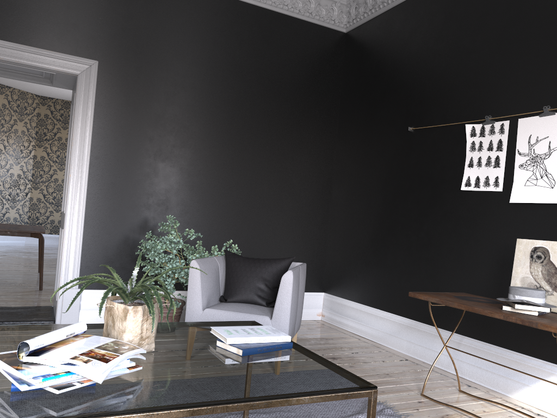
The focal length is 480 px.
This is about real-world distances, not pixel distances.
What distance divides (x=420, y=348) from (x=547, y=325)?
6.38 ft

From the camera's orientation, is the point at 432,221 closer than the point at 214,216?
Yes

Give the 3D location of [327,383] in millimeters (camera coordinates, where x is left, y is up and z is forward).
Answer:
(-176, -589, 1724)

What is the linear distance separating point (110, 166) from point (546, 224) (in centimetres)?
383

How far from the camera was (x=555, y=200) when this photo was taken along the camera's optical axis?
335cm

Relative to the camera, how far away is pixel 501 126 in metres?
3.81

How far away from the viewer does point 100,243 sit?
471cm

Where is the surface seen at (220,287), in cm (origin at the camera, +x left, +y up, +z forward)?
(47, -56, 391)

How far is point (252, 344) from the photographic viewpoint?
6.76 ft

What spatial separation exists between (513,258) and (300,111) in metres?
2.98

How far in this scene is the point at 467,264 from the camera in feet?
13.1

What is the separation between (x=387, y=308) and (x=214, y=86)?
295 centimetres

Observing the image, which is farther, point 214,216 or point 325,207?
point 325,207

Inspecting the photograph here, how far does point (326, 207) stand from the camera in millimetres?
5875

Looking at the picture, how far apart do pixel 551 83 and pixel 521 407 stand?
7.54 ft

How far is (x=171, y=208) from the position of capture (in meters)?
5.02

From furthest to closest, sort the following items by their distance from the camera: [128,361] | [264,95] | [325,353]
[264,95], [325,353], [128,361]

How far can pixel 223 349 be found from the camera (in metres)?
2.05

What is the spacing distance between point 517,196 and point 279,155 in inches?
106

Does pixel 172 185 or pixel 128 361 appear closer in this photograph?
pixel 128 361

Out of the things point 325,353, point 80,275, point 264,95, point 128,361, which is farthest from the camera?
point 264,95

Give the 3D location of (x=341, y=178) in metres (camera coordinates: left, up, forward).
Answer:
(-0.75, 0.48, 5.77)

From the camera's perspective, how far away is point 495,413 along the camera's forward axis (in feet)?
10.4
